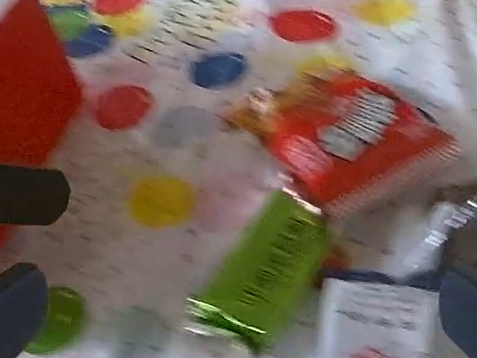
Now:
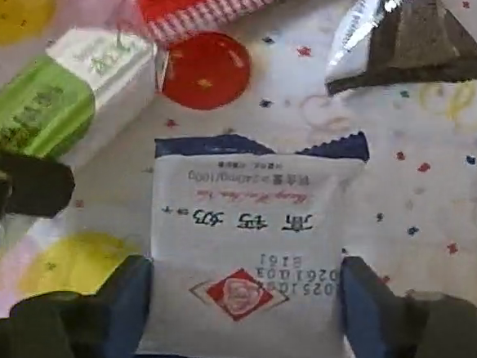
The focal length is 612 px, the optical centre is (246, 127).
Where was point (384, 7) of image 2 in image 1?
[447, 223]
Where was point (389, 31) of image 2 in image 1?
[450, 243]
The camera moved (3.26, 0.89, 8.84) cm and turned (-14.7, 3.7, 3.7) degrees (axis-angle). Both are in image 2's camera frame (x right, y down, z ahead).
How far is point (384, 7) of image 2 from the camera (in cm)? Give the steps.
Match in image 1: (447, 223)
Lens distortion: too large to triangulate
Depth ≈ 20.4 cm
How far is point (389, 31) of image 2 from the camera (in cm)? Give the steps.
Match in image 1: (450, 243)
Lens distortion: too large to triangulate
Depth ≈ 20.4 cm
